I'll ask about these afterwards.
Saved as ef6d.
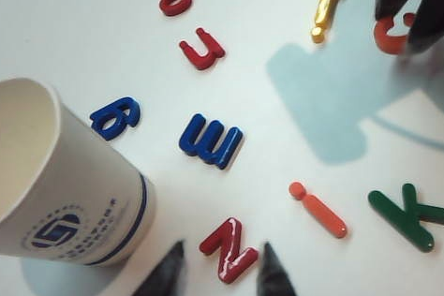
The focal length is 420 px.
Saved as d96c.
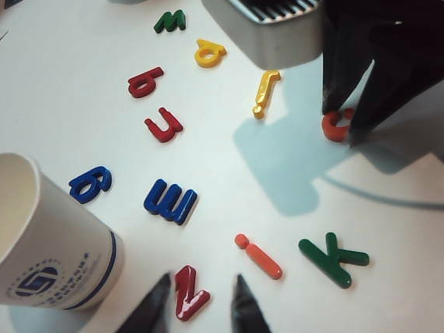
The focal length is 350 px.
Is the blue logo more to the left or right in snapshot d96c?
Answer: left
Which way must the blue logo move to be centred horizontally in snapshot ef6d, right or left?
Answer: right
